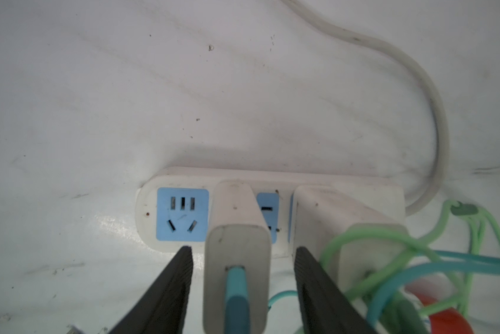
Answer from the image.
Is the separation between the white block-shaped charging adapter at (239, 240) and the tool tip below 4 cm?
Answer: yes
